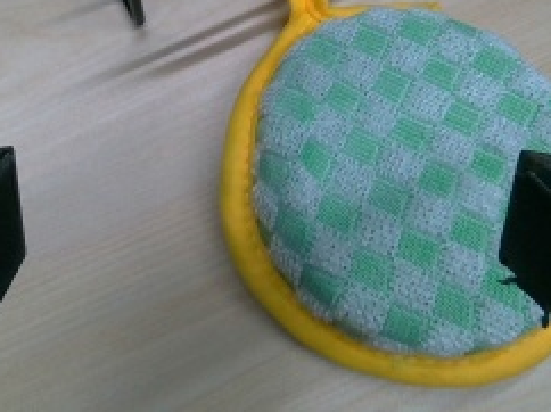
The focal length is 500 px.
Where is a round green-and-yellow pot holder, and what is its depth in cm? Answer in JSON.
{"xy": [404, 208], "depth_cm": 14.0}
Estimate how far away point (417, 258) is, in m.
0.136
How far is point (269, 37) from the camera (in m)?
0.190
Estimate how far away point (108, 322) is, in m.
0.154
